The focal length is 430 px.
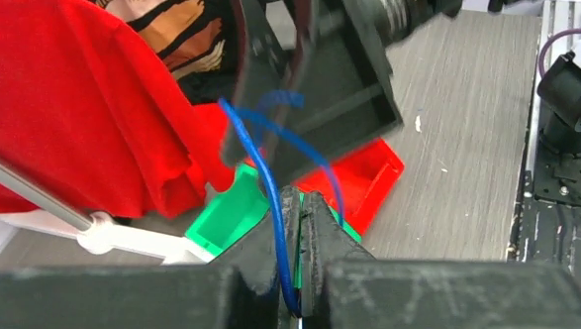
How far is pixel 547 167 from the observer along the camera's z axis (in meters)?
0.556

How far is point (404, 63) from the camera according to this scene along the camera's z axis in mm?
720

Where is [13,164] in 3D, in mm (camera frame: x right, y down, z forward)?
(-313, 0, 492)

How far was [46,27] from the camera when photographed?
13.17 inches

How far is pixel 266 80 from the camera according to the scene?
0.292 meters

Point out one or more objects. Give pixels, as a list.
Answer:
- thin blue cable (262, 168)

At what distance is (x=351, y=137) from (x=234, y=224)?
406 millimetres

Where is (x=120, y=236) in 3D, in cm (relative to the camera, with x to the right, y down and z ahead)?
(-24.4, 10.2, 62.7)

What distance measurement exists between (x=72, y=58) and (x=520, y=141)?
0.563m

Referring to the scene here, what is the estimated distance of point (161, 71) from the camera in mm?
401

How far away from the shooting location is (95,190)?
543 millimetres

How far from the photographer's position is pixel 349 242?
9.6cm

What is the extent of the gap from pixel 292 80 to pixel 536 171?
0.481 meters

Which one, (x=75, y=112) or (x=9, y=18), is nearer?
(x=9, y=18)

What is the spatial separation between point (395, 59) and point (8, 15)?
1.875ft

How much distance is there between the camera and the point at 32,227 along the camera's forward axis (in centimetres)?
68.3

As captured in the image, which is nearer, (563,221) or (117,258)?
(563,221)

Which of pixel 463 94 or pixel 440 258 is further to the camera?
pixel 463 94
